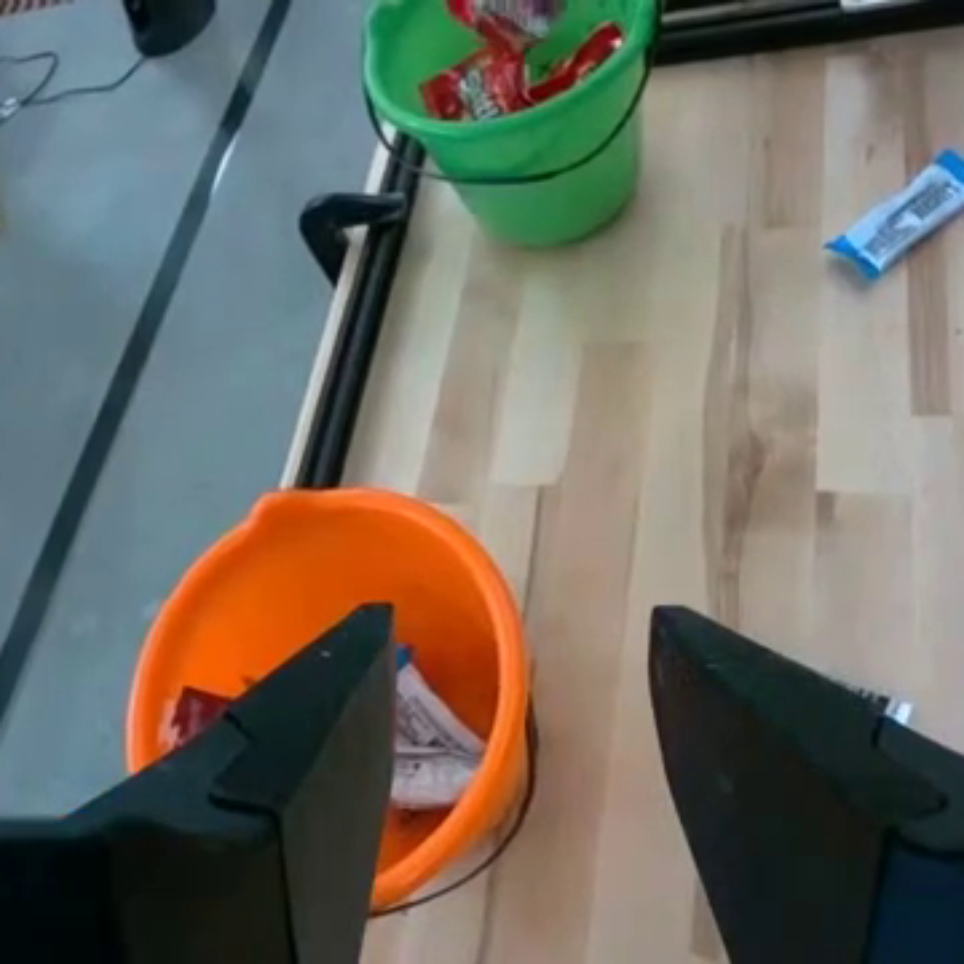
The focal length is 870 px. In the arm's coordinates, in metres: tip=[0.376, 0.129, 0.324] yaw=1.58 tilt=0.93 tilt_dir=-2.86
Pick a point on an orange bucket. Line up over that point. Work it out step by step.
Orange bucket: pixel (328, 550)
Spot straight below the gripper: (725, 893)
Offset right in the picture ≈ -0.145 m
Offset up in the picture ≈ 0.137 m
Picture right, in the arm's axes = (cos(yaw), sin(yaw)) = (cos(1.58), sin(1.58)) = (-0.009, 1.000)
Picture up, in the arm's axes = (-sin(yaw), cos(yaw)) = (-1.000, -0.009)
Move = offset right × picture right + offset up × picture up = -0.145 × (-0.009, 1.000) + 0.137 × (-1.000, -0.009) = (-0.136, -0.146) m
Target = tip + move = (0.376, 0.129) + (-0.136, -0.146) = (0.240, -0.017) m
Length of the move = √((-0.136)² + (-0.146)²) = 0.200 m
Lined up to begin with (within 0.02 m)? 0.200 ≥ 0.02, so no
